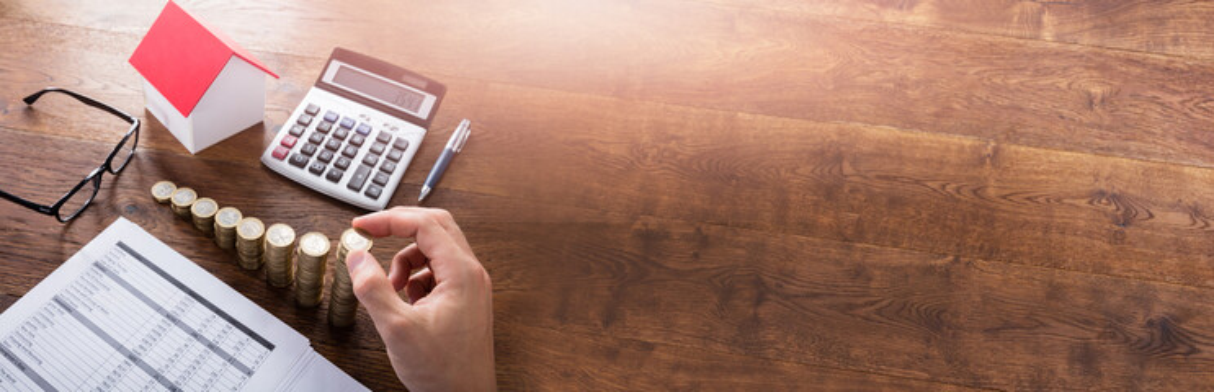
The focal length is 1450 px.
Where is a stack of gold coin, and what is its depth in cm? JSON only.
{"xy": [343, 281], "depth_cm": 114.3}
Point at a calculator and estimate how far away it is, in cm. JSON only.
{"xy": [357, 129], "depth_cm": 127.8}
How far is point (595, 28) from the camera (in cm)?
148.7
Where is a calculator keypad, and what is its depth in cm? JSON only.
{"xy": [342, 151], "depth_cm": 126.6}
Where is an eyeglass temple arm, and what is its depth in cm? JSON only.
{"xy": [84, 100], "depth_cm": 126.8}
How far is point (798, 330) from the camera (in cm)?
127.5
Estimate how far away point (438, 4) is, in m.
1.467
